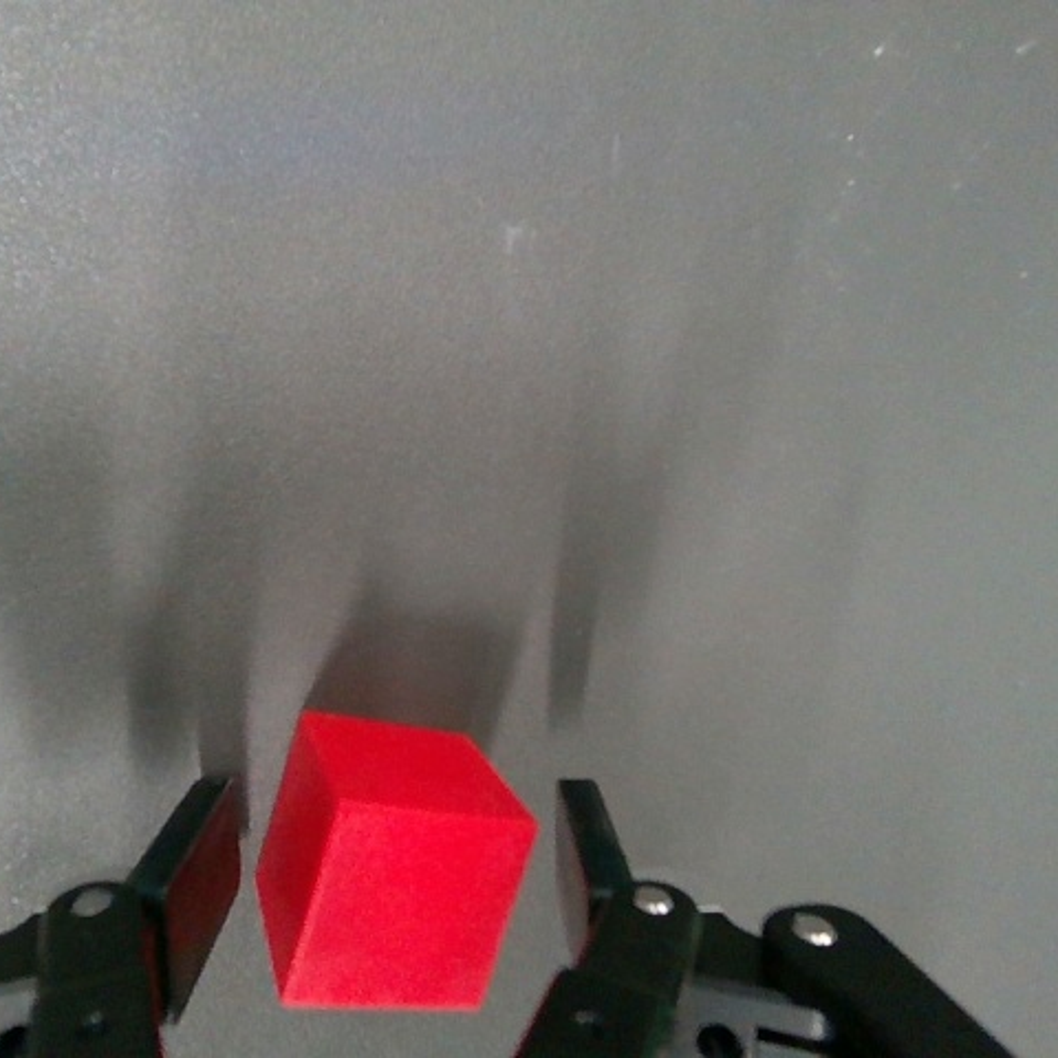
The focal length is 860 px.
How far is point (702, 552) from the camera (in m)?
0.175
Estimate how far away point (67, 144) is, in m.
0.126
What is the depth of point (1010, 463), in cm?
19.7
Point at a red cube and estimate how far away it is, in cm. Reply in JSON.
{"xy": [395, 849], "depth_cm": 12.8}
